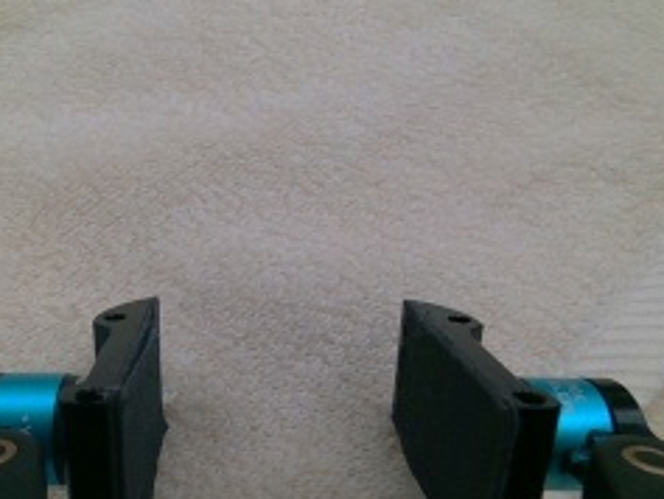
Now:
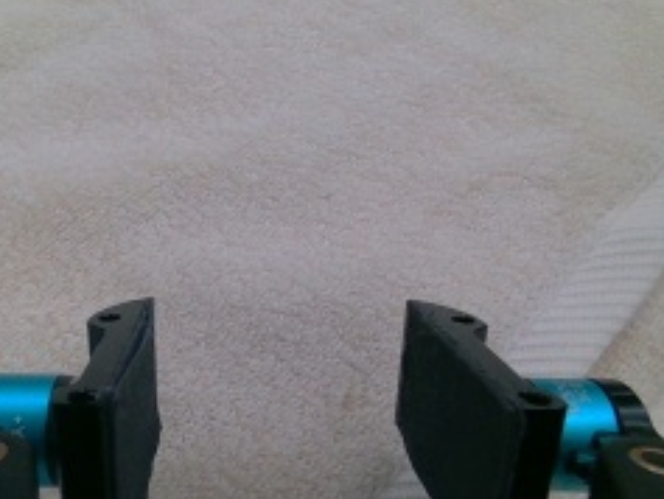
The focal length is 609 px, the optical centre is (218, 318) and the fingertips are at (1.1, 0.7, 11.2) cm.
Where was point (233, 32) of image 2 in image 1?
out of view
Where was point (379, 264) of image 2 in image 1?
[435, 261]
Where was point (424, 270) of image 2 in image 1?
[484, 269]
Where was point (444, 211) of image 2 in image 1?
[504, 204]
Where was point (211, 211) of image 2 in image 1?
[250, 196]
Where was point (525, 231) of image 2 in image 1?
[592, 228]
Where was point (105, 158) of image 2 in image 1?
[133, 133]
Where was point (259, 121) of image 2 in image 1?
[301, 98]
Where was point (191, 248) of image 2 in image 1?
[230, 236]
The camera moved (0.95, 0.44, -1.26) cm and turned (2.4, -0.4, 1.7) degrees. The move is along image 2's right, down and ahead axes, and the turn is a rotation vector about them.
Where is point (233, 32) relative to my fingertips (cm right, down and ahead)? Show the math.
Same point in image 1: out of view, so can't triangulate
Estimated depth ≈ 19.7 cm
Right of the camera = (x − centre x) × depth ÷ focal length = (233 − 218) × 19.7 ÷ 609 = 0.5 cm
Down from the camera = (y − centre y) × depth ÷ focal length = (32 − 318) × 19.7 ÷ 609 = -9.3 cm
From the fingertips = (right, down, depth) − fingertips = (0.5, -9.3, 19.7) − (1.1, 0.7, 11.2) = (-0.6, -10.0, 8.5) cm
Is that point where the fingertips would close? no
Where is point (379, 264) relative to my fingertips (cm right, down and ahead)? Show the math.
Same point in image 1: (435, 261)
Lens distortion: small
With the camera's turn undone = (435, 261) rotated by (-2.4, 0.4, -1.7) degrees = (438, 280)
Disparity in x = 438 − 379 = 59 px
Pixels from centre = 438 − 218 = 220 px
Depth = (focal length × move right − pixels from centre × move ahead) ÷ disparity = (609 × 0.95 − 220 × (-1.26)) ÷ 59 = (578.55 − (-277.2)) ÷ 59 = 855.75 ÷ 59 = 14.5 cm
Right of the camera = (x − centre x) × depth ÷ focal length = (379 − 218) × 14.5 ÷ 609 = 3.8 cm
Down from the camera = (y − centre y) × depth ÷ focal length = (264 − 318) × 14.5 ÷ 609 = -1.3 cm
From the fingertips = (right, down, depth) − fingertips = (3.8, -1.3, 14.5) − (1.1, 0.7, 11.2) = (2.7, -2.0, 3.3) cm
Is that point where the fingertips would close? no
